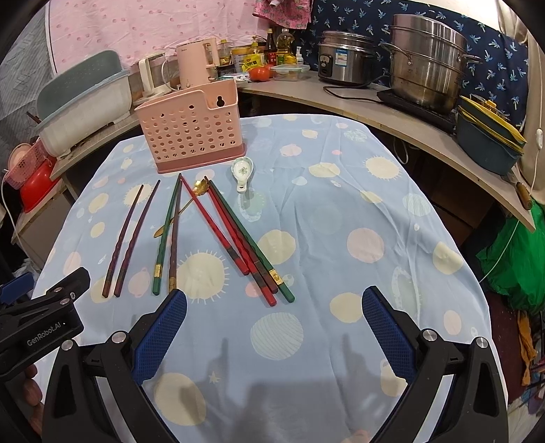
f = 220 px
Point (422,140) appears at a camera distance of 16.1in.
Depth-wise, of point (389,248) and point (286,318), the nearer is point (286,318).
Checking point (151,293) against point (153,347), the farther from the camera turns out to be point (151,293).
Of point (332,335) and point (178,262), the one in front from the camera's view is point (332,335).
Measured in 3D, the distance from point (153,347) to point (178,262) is 7.2in.
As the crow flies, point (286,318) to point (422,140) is 20.0in.
